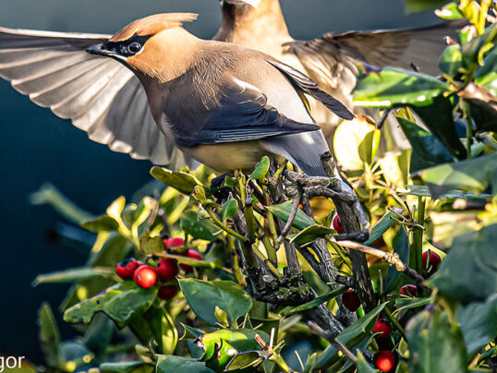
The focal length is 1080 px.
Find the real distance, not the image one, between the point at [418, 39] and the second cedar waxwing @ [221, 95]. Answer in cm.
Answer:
That's roughly 12.1 cm.
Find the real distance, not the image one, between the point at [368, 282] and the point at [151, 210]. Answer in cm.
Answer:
That's roughly 14.4 cm.
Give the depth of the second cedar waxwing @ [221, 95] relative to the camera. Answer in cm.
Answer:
Estimated at 41.3 cm.
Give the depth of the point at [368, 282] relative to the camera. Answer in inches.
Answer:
It's 13.6 in away.
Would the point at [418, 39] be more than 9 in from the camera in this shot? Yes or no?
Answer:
yes
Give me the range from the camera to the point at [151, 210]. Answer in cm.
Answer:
It's roughly 46.5 cm from the lens.
